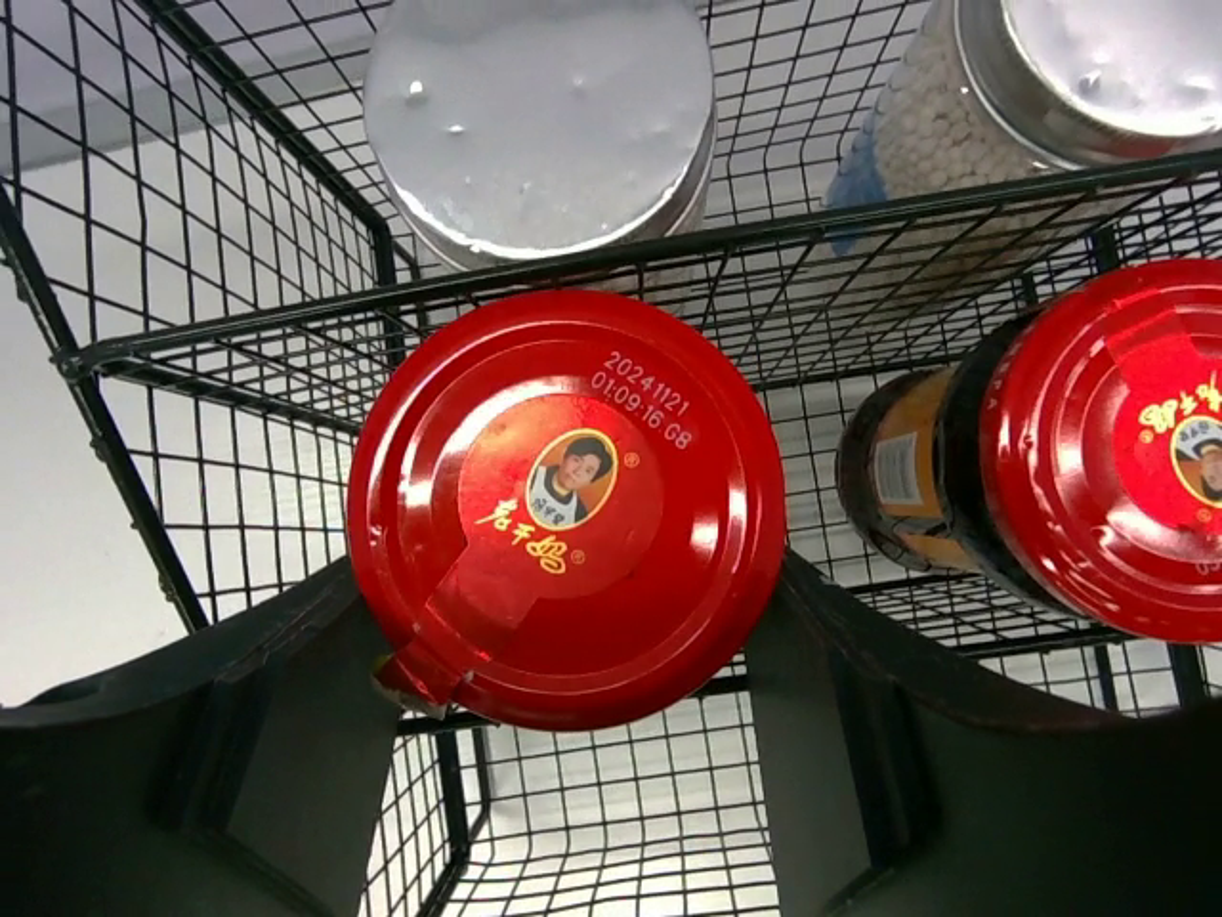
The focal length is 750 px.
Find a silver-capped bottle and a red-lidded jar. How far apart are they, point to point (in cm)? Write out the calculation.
Silver-capped bottle: at (539, 119), depth ≈ 11.3 cm
Red-lidded jar: at (564, 507), depth ≈ 10.5 cm
Gap across the image ≈ 5.9 cm
Depth gap = 11.3 - 10.5 = 0.8 cm
Straight-line distance = √(gap across the image² + depth gap²) = √(5.9² + 0.8²) = 6.0 cm
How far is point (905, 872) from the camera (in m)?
0.07
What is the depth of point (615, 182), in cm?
11.1
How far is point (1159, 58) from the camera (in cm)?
10.6
